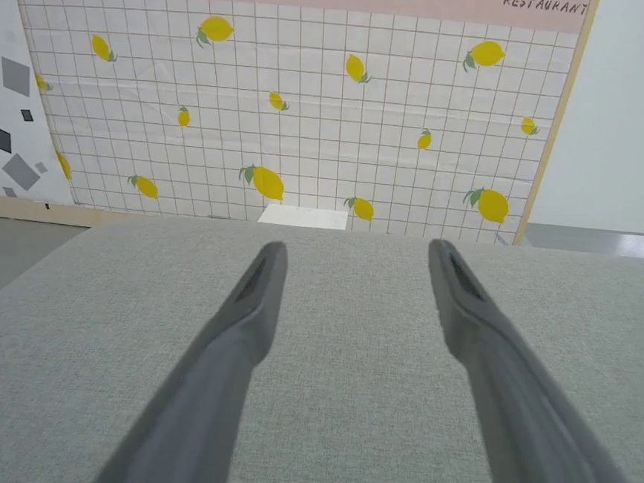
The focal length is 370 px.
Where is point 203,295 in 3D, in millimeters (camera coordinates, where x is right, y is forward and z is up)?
(-111, 353, -50)

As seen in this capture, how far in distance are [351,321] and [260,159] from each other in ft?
2.38

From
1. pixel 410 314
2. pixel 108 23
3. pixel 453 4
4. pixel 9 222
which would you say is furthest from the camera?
pixel 9 222

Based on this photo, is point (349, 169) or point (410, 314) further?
point (349, 169)

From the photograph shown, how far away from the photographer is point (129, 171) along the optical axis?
102.7 cm

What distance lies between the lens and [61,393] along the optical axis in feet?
0.85

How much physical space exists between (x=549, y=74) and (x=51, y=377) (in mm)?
971

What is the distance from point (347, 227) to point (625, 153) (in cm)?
82.6

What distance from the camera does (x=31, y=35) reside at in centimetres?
86.2

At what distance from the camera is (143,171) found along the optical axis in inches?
40.20

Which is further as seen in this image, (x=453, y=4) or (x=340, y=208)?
(x=340, y=208)

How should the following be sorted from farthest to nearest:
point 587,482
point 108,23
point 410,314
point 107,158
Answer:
point 107,158 → point 108,23 → point 410,314 → point 587,482

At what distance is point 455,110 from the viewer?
0.82 metres

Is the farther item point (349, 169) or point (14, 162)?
point (14, 162)

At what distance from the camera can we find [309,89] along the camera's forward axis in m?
0.85

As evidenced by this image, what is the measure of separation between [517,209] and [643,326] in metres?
0.67

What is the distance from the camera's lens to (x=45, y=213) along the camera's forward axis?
3.772 ft

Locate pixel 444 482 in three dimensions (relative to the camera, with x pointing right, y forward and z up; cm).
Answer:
(7.0, 20.6, -13.7)

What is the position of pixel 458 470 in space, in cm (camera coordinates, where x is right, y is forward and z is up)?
(7.9, 21.1, -13.4)

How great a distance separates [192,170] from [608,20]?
1.13 metres

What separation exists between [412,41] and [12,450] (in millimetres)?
869

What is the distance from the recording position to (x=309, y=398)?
0.25 metres

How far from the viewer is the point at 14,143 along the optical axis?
40.54 inches
